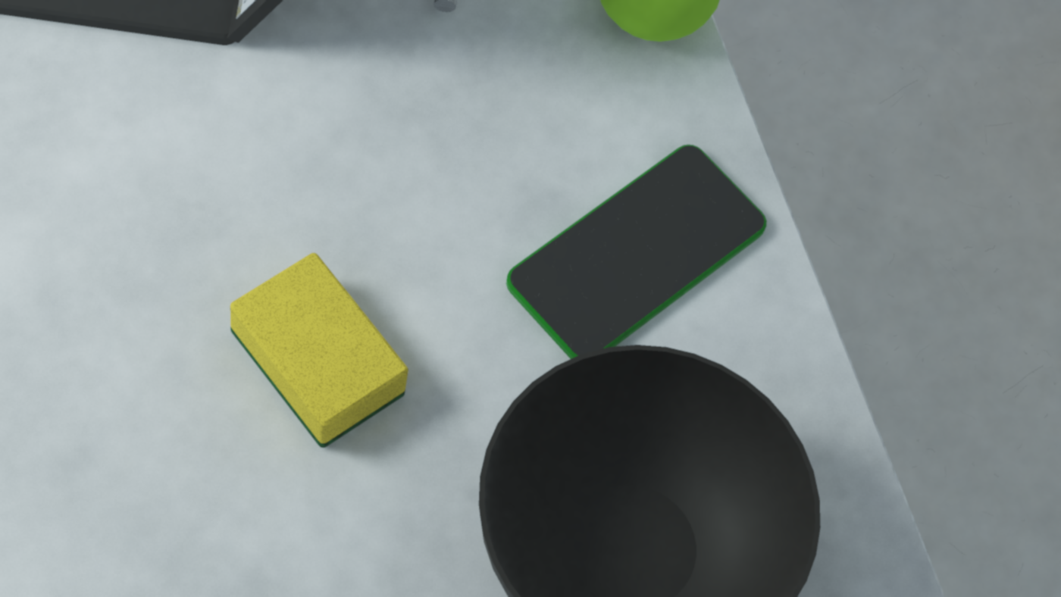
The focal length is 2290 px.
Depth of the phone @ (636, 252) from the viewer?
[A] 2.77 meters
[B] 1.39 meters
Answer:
[B] 1.39 meters
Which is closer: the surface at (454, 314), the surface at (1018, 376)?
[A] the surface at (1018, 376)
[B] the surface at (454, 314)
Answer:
[B] the surface at (454, 314)
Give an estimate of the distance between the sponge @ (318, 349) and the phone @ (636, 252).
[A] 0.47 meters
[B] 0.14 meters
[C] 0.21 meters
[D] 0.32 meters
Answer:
[C] 0.21 meters
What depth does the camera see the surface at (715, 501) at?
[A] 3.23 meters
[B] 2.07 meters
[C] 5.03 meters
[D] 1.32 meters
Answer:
[D] 1.32 meters
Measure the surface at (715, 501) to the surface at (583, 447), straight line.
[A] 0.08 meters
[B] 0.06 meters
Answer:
[A] 0.08 meters
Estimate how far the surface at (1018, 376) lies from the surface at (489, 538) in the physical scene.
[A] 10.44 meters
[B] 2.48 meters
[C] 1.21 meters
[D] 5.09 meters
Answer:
[C] 1.21 meters
